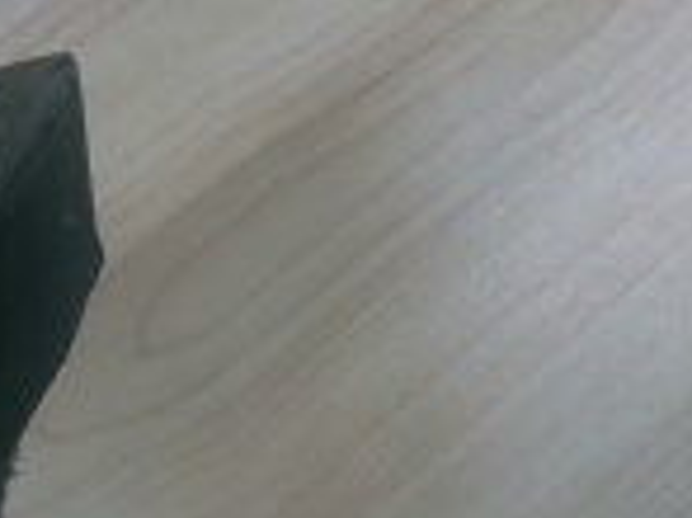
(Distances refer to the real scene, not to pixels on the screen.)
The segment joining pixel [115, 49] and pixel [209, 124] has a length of 20 mm.
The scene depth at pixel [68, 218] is 99 mm.
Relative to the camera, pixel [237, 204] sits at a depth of 173 mm.
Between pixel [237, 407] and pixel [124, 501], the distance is 24 mm.
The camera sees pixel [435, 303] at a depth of 177 mm.
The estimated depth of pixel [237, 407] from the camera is 175 mm.
